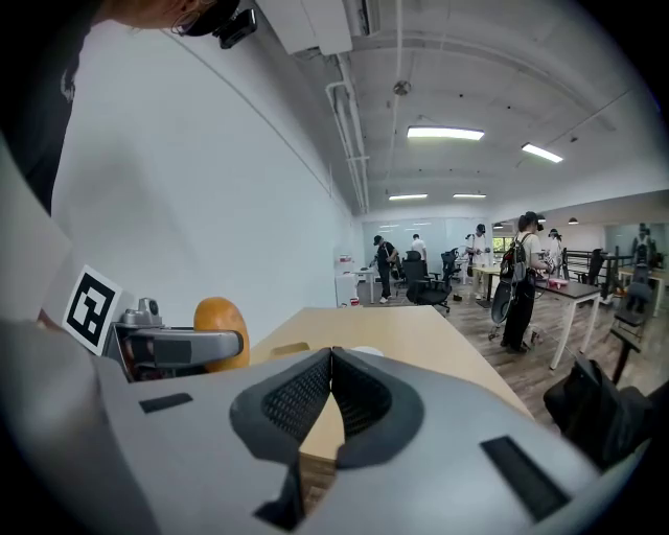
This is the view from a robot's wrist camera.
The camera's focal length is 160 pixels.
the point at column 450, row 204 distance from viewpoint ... 4367 mm
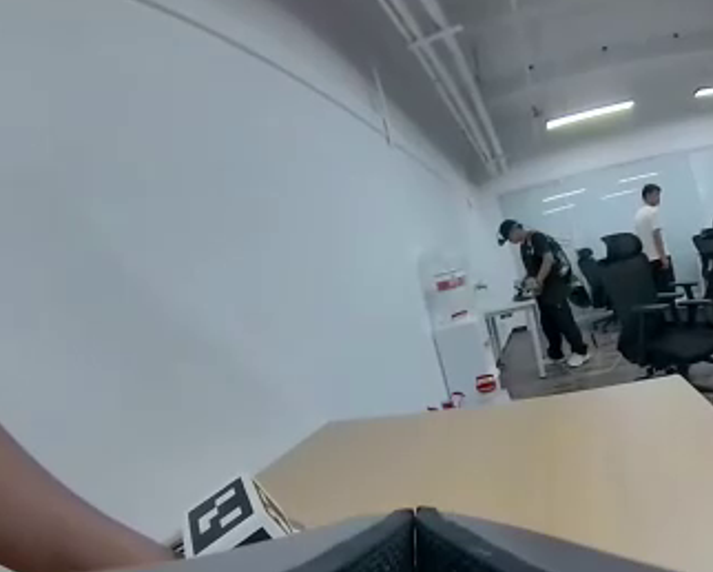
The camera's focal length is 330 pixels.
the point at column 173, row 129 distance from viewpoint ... 841 mm
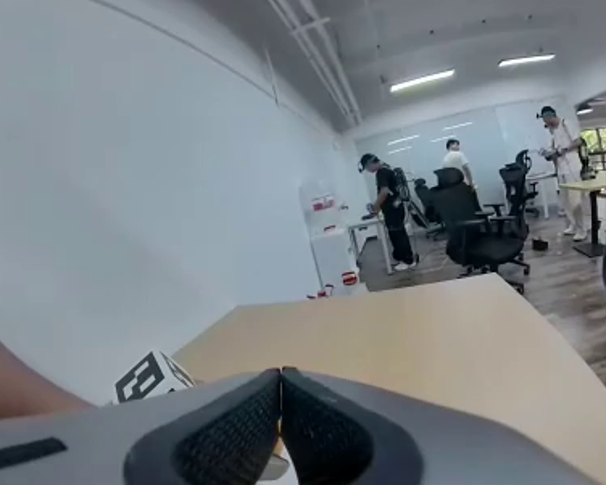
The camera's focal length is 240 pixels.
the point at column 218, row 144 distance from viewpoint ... 1120 mm
